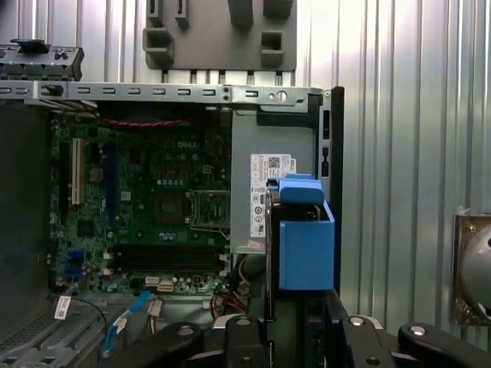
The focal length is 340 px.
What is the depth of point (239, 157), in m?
0.316
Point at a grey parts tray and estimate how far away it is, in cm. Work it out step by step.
Location: (206, 32)
Endpoints: (148, 12), (295, 14)
Span in pixels = sqrt((295 - 148)^2 + (14 - 12)^2) = 147 px
Physical span: about 19.9 cm
Distance from the camera = focal length * physical span / span in pixels = 340 * 19.9 / 147 = 46.0 cm
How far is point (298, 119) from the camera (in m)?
0.314
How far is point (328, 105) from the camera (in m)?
0.309
